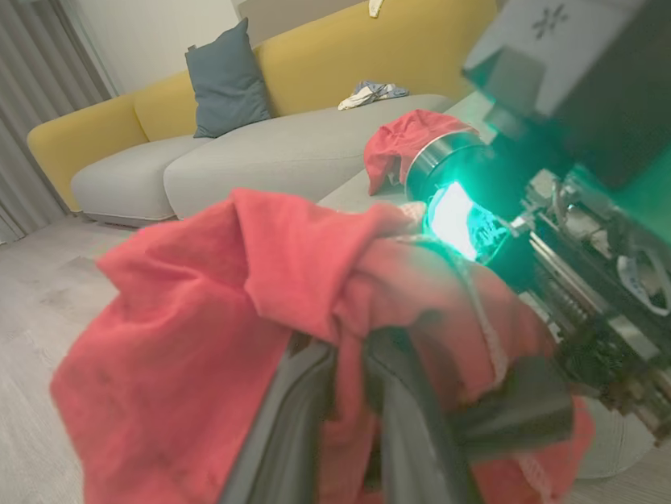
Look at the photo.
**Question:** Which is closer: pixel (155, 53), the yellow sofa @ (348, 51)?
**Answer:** yellow sofa @ (348, 51)

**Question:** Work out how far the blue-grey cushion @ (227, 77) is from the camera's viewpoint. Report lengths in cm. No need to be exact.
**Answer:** 183

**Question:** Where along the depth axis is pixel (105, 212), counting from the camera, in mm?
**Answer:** 2372

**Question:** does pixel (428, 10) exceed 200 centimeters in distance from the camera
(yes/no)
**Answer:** No.

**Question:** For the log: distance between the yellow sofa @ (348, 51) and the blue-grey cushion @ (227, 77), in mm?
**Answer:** 628

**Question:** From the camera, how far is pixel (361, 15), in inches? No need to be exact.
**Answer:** 57

